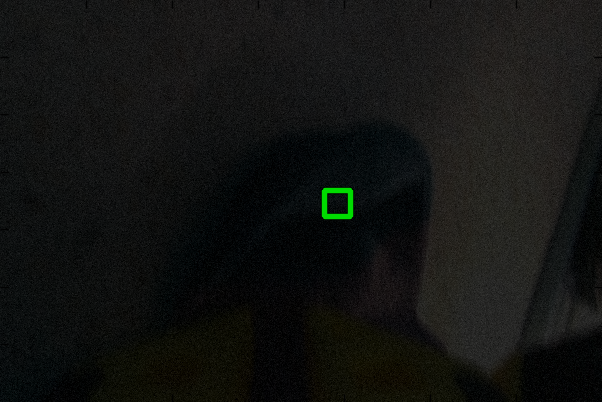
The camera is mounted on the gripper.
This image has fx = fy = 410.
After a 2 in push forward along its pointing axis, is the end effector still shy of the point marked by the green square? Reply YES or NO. NO
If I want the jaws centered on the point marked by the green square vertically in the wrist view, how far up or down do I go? up: 0.8 in
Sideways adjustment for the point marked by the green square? right: 0.6 in
